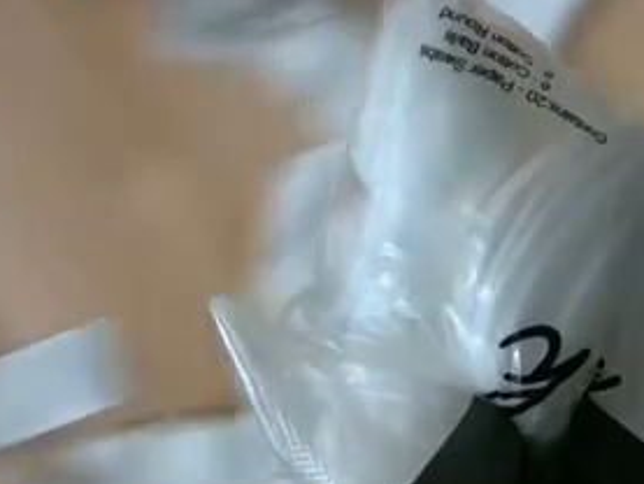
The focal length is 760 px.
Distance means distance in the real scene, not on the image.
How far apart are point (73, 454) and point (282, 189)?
0.382 feet

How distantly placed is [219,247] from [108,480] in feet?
0.29

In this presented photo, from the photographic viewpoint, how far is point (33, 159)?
0.843ft

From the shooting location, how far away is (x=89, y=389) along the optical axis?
25.6 centimetres

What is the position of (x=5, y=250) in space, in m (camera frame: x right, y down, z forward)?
(-0.099, 0.004, 0.264)

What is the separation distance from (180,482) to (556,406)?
179mm

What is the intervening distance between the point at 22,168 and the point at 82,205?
0.077 feet

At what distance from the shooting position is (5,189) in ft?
0.86

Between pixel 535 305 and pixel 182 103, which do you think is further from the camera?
pixel 182 103

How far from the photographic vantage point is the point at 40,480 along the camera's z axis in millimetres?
268

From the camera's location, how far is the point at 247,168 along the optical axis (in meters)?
0.23

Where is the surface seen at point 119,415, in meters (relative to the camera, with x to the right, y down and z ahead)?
(-0.064, 0.057, 0.255)

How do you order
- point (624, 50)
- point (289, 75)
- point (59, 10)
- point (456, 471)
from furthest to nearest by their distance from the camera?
1. point (59, 10)
2. point (289, 75)
3. point (624, 50)
4. point (456, 471)

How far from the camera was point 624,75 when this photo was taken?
0.19 m

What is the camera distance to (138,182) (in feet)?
0.80

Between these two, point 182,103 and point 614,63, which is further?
point 182,103

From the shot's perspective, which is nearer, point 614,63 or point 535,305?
point 535,305

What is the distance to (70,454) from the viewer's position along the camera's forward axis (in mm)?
262

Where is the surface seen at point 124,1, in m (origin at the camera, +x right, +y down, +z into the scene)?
(-0.056, -0.070, 0.240)

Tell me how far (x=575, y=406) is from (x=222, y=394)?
0.16 metres

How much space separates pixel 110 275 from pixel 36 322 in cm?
3.3

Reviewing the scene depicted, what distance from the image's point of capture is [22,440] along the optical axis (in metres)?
0.27

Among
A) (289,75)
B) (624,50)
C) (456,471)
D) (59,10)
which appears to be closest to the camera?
(456,471)
